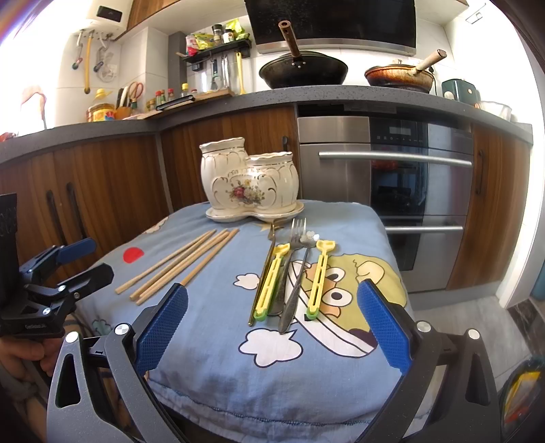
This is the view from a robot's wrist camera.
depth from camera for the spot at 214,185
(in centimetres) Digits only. 34.4
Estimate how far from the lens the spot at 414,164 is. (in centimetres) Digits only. 49.2
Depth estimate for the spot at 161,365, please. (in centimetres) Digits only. 11.8
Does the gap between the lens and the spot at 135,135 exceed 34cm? Yes
